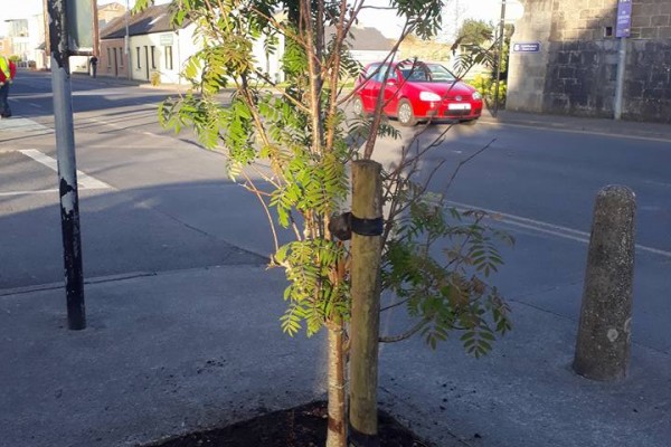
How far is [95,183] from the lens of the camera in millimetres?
10984

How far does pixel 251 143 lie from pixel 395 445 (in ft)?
5.02

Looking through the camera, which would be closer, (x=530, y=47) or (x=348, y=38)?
(x=348, y=38)

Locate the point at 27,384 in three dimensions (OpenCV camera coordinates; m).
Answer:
(-1.67, 0.87, 4.07)

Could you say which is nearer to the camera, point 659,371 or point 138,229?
point 659,371

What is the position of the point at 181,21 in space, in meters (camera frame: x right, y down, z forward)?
(-0.60, -0.79, 2.95)

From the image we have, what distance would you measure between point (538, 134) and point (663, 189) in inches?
326

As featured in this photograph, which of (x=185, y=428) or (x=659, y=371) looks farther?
(x=659, y=371)

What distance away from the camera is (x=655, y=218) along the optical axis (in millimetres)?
8664

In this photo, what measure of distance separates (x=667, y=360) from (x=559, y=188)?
642cm

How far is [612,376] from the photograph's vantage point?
424cm

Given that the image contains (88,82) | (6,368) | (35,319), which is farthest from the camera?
(88,82)

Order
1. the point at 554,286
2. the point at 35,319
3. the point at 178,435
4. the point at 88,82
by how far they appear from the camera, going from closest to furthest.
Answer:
1. the point at 178,435
2. the point at 35,319
3. the point at 554,286
4. the point at 88,82

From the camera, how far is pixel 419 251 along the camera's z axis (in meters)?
3.12

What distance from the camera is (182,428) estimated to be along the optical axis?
3580 mm

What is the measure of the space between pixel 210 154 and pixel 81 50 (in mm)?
10084

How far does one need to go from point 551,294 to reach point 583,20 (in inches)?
717

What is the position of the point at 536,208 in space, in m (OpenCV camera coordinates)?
(2.48, -0.19, 9.32)

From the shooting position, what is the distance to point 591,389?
4.14 metres

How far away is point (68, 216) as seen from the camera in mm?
4742

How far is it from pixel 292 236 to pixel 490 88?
20174mm

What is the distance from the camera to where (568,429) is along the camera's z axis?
368 centimetres

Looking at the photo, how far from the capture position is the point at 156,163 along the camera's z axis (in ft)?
43.7
